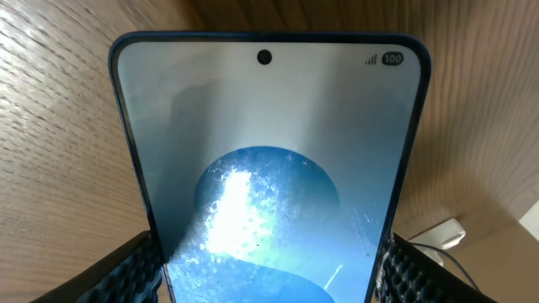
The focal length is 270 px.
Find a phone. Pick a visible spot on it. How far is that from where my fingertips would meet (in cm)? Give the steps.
Where the fingertips would meet: at (268, 248), depth ≈ 9.5 cm
Phone: at (270, 117), depth ≈ 6.9 cm
Forward = object depth - fingertip depth = 6.9 - 9.5 = -2.6 cm
Right of the fingertips ≈ 0.1 cm
Down from the fingertips ≈ -4.2 cm
Total distance = √(forward² + right² + down²) = √((-2.6)² + 0.1² + (-4.2)²) = 4.9 cm
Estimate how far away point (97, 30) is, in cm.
8.5
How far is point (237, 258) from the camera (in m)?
0.09
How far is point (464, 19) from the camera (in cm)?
13.0
